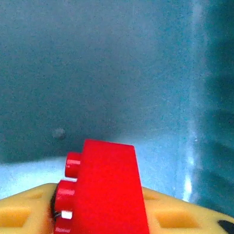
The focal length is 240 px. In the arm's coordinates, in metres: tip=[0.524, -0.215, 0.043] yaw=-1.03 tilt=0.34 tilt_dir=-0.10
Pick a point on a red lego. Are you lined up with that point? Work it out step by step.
Red lego: at (106, 191)
Where the gripper would land: (84, 174)
Offset right in the picture: about -0.002 m
Offset up in the picture: about 0.016 m, after correcting for the viewing angle (in raw pixels, the point is below the landing spot)
Picture right, in the arm's axes = (cos(yaw), sin(yaw)) = (cos(-1.03), sin(-1.03)) = (0.515, -0.857)
Picture up, in the arm's axes = (-sin(yaw), cos(yaw)) = (0.857, 0.515)
Move = offset right * picture right + offset up * picture up = -0.002 * (0.515, -0.857) + 0.016 * (0.857, 0.515) = (0.013, 0.010) m
Target = tip + move = (0.524, -0.215) + (0.013, 0.010) = (0.537, -0.205) m
Length of the move = sqrt(0.013^2 + 0.010^2) = 0.016 m
Lined up (within 0.02 m)? 0.016 < 0.02, so yes
